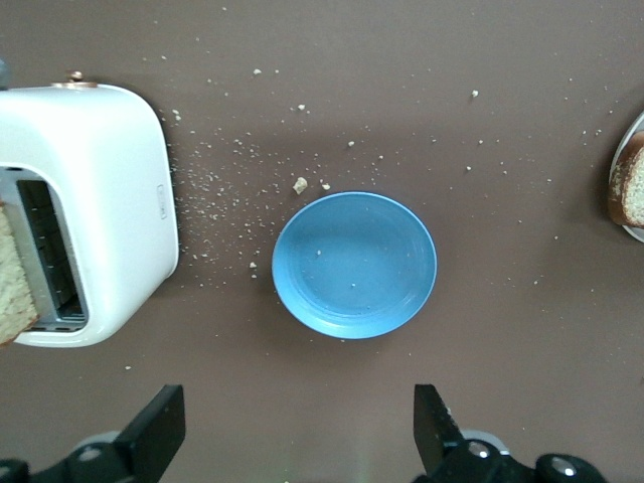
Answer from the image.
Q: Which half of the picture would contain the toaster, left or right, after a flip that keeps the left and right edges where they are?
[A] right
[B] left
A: [B]
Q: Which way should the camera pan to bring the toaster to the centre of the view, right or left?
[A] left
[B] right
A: [A]
